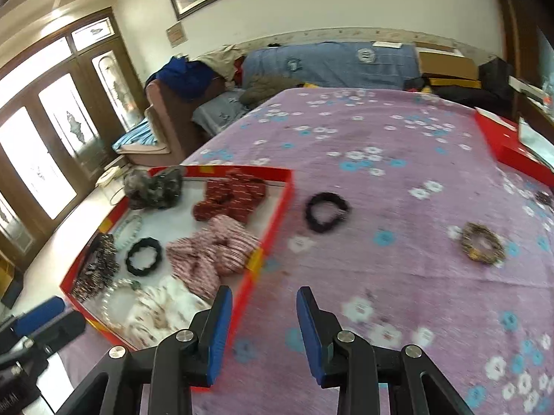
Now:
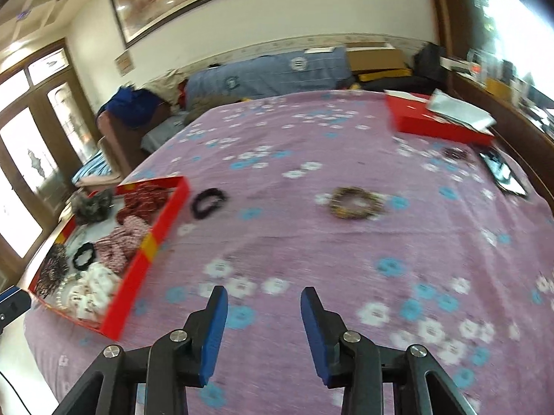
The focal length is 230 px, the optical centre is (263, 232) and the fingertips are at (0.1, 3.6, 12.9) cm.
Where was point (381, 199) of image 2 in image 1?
[501, 243]
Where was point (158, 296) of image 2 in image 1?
[273, 338]
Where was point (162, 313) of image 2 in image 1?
[283, 364]
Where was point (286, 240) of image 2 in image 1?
[430, 281]
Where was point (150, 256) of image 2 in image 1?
[256, 277]
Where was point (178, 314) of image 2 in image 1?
[310, 371]
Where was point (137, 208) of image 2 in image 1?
[228, 203]
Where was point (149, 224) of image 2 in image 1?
[249, 231]
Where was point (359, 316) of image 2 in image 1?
[486, 370]
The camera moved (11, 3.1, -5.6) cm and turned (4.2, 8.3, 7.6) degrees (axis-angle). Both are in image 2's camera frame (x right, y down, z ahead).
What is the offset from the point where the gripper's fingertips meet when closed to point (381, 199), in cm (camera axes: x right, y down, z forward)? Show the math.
Match in image 1: (501, 243)
Lens distortion: too large to triangulate
Depth by eye ~ 25.5 cm
Right of the camera ~ 14.6 cm
Down from the camera ~ -4.0 cm
Offset = (right, down, depth) - fingertips = (14.6, -4.0, 25.5) - (0.1, 3.6, 12.9) = (14.5, -7.6, 12.6) cm
Would closing now pinch that exact spot? no
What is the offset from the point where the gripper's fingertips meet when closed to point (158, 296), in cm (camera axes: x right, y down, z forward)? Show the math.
Match in image 1: (273, 338)
Lens distortion: too large to triangulate
Depth by eye ~ 22.8 cm
Right of the camera ~ -11.6 cm
Down from the camera ~ 7.0 cm
Offset = (right, down, depth) - fingertips = (-11.6, 7.0, 22.8) - (0.1, 3.6, 12.9) = (-11.7, 3.4, 9.9) cm
Would closing now pinch that exact spot? no
